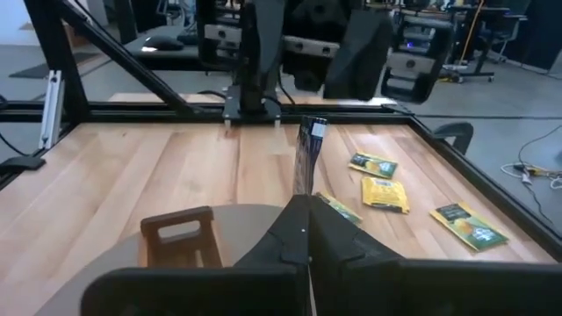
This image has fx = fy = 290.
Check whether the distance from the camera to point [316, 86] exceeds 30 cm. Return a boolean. false
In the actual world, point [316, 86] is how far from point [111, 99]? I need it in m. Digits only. 0.64
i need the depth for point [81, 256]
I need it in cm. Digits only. 31
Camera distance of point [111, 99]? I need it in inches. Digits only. 27
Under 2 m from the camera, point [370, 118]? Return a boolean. true
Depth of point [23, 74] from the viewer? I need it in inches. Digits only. 135
